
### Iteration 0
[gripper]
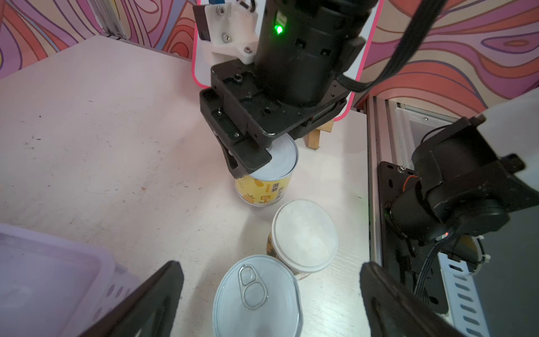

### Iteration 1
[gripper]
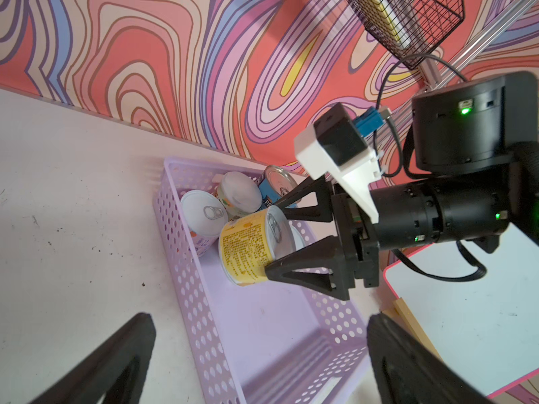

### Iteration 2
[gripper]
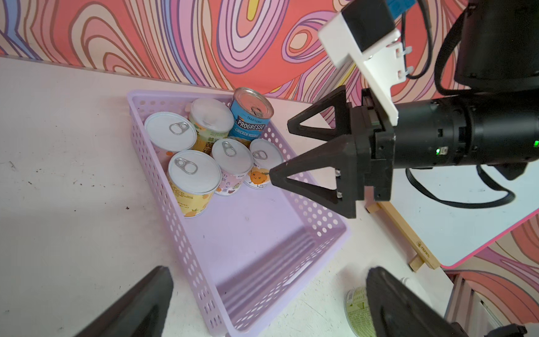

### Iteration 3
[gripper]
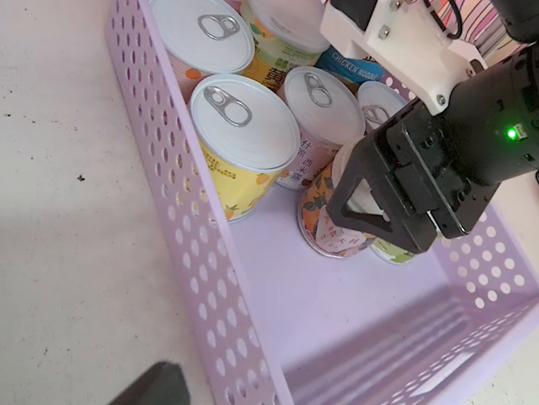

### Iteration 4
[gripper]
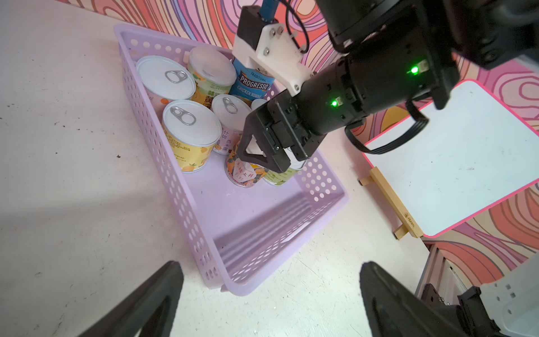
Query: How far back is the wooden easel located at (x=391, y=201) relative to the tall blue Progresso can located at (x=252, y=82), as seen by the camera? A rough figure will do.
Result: 168 mm
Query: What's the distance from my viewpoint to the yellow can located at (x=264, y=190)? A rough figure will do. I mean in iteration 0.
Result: 207 mm
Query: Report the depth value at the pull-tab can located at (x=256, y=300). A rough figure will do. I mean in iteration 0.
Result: 157 mm
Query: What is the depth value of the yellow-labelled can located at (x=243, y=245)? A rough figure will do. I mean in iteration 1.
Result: 242 mm
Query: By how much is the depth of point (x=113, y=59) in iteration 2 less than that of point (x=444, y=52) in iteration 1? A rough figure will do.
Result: 239 mm
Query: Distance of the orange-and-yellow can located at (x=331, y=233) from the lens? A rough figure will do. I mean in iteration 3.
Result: 315 mm
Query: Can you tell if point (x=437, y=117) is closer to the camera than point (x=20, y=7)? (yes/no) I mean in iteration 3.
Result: yes
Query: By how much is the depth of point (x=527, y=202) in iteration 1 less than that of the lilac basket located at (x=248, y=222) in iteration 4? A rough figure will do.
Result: 101 mm
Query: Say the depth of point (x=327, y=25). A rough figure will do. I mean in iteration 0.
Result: 96 mm
